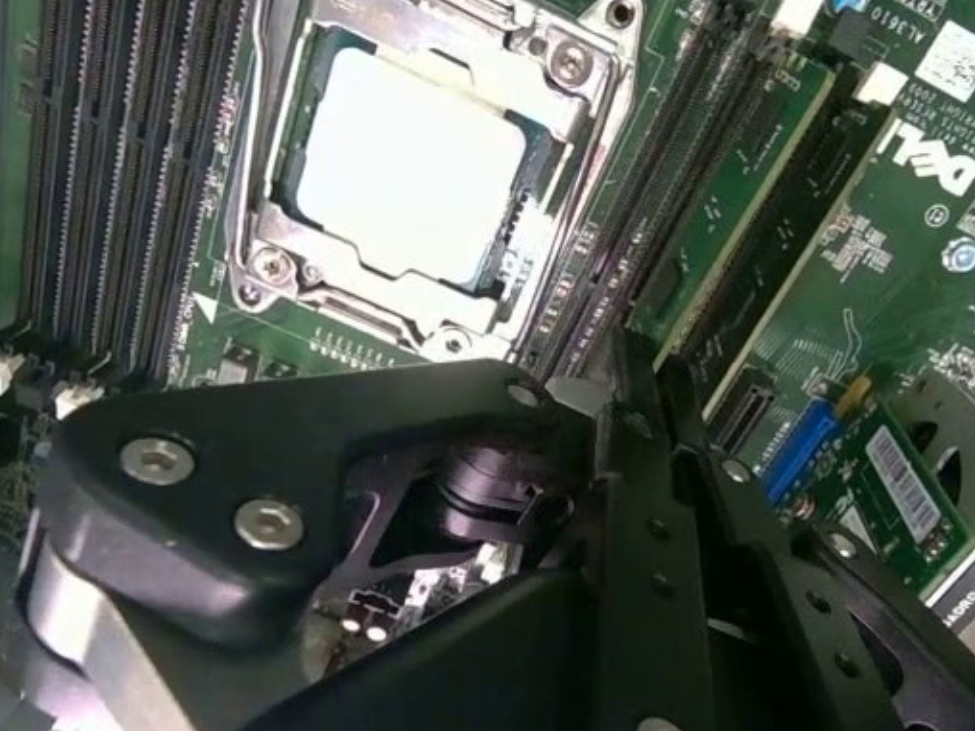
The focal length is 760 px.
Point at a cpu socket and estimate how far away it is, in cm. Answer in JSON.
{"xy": [432, 121], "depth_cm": 16.0}
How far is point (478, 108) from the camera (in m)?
0.16
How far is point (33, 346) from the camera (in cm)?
19.0
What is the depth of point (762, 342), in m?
0.19
